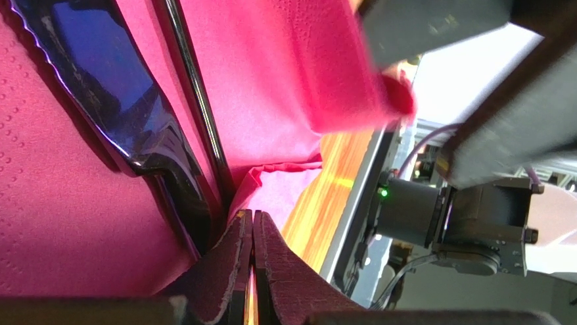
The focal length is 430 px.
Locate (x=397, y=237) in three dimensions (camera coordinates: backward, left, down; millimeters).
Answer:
(-442, -110, 76)

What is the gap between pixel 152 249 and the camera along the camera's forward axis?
11.1 cm

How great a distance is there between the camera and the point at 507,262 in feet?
1.26

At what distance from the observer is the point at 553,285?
4136 mm

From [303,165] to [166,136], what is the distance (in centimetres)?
9.8

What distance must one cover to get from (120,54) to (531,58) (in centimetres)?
8.8

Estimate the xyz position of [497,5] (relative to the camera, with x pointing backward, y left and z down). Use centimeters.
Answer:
(-16.7, -7.8, -5.9)

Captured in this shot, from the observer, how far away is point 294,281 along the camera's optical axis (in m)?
0.09

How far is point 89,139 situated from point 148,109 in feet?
0.05

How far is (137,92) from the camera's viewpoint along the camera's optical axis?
8.7 cm

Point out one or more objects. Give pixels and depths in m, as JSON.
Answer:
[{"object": "serrated knife", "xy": [94, 62], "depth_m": 0.075}]

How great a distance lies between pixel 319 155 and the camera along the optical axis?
20.7cm

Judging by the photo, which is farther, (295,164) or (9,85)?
(295,164)

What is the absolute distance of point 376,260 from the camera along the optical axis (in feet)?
1.61

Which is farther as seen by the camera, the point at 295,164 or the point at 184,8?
the point at 295,164

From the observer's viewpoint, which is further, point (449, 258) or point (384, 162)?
point (384, 162)

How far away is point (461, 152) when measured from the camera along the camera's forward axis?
103 millimetres

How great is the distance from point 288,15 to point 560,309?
490.8 cm
